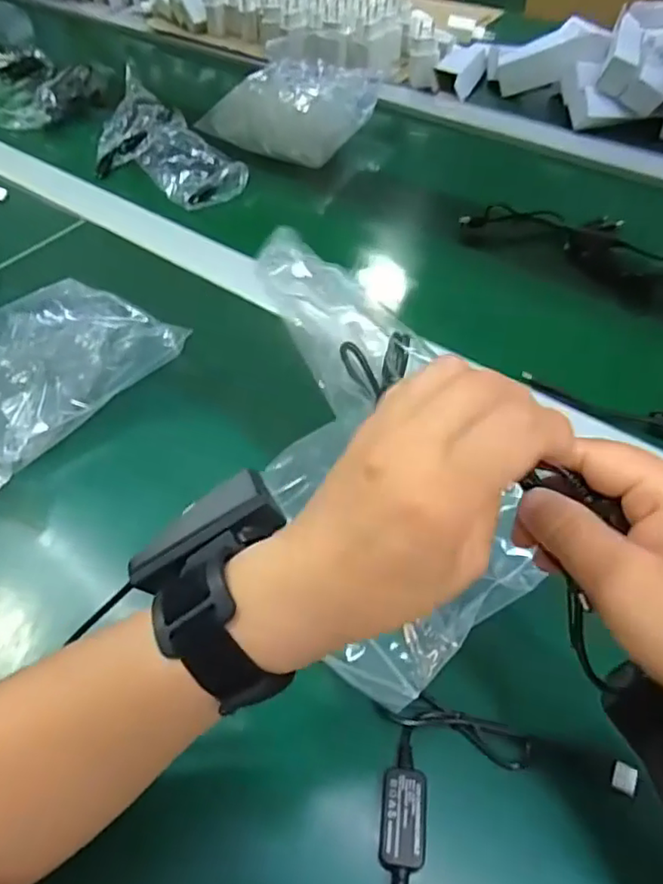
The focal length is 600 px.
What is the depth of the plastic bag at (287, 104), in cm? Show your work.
Edges: (195, 126), (379, 79)
Real size ≈ 26.3 cm
Apparent size = sqrt((379 - 195)^2 + (126 - 79)^2) = 190 px
Depth = focal length * real size / apparent size = 600 * 26.3 / 190 = 83.1 cm
